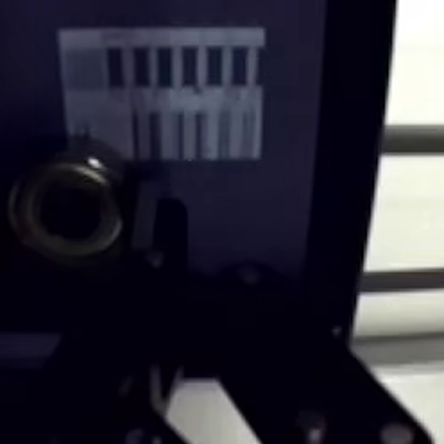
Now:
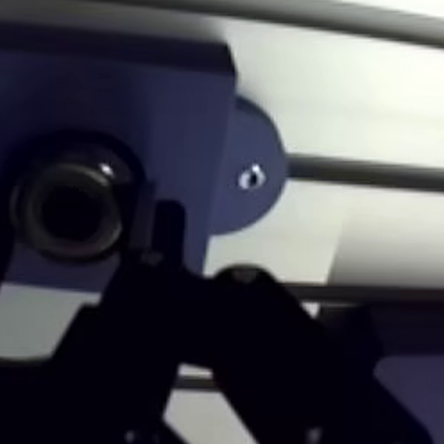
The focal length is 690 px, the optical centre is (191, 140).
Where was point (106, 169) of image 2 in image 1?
moved
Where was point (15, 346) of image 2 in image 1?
out of view
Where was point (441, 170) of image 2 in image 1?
out of view
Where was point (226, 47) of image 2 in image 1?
out of view
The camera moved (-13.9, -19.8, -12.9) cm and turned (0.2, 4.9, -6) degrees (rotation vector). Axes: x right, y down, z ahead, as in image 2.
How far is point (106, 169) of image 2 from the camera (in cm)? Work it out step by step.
Same point in image 1: it moved, so can't triangulate
Estimated depth ~ 17.6 cm
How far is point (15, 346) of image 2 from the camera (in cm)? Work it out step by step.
Same point in image 1: out of view, so can't triangulate
Estimated depth ~ 24.6 cm
